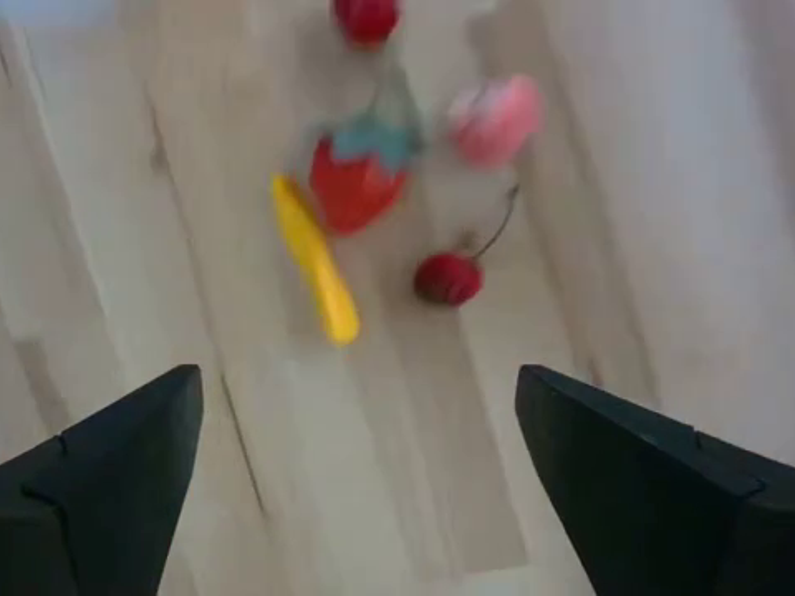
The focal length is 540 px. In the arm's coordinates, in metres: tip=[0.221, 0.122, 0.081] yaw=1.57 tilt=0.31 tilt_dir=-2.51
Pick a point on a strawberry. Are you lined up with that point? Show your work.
Strawberry: pixel (356, 179)
Going straight down, the gripper lands at: (398, 319)
Offset right in the picture: about -0.012 m
Offset up in the picture: about 0.048 m
Picture right, in the arm's axes = (cos(yaw), sin(yaw)) = (cos(1.57), sin(1.57)) = (0.001, 1.000)
Picture up, in the arm's axes = (-sin(yaw), cos(yaw)) = (-1.000, 0.001)
Move = offset right * picture right + offset up * picture up = -0.012 * (0.001, 1.000) + 0.048 * (-1.000, 0.001) = (-0.048, -0.012) m
New position = tip + move = (0.221, 0.122) + (-0.048, -0.012) = (0.173, 0.110) m
Length of the move = sqrt((-0.048)^2 + (-0.012)^2) = 0.049 m
Lined up (within 0.02 m)? 0.049 >= 0.02, so no
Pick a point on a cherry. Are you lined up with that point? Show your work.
Cherry: pixel (448, 277)
Going straight down, the gripper lands at: (398, 319)
Offset right in the picture: about 0.017 m
Offset up in the picture: about 0.017 m
Picture right, in the arm's axes = (cos(yaw), sin(yaw)) = (cos(1.57), sin(1.57)) = (0.001, 1.000)
Picture up, in the arm's axes = (-sin(yaw), cos(yaw)) = (-1.000, 0.001)
Move = offset right * picture right + offset up * picture up = 0.017 * (0.001, 1.000) + 0.017 * (-1.000, 0.001) = (-0.017, 0.017) m
New position = tip + move = (0.221, 0.122) + (-0.017, 0.017) = (0.204, 0.139) m
Length of the move = sqrt((-0.017)^2 + 0.017^2) = 0.024 m
Lined up (within 0.02 m)? 0.024 >= 0.02, so no
